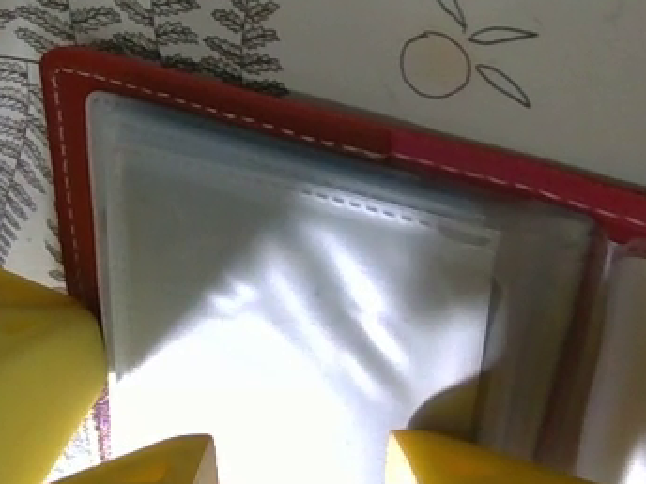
Input: Need the farther of point column 526, row 109 and the top pocket leaf @ column 292, row 304 from the camera.
Output: The top pocket leaf @ column 292, row 304
Input: Along the viewing direction, how far away is point column 333, row 30? A rough figure will do. Say it as you would aloud.
Output: Nine centimetres
Input: Of point column 126, row 19 and point column 639, row 23, which lies nearer to the camera?
Output: Point column 639, row 23
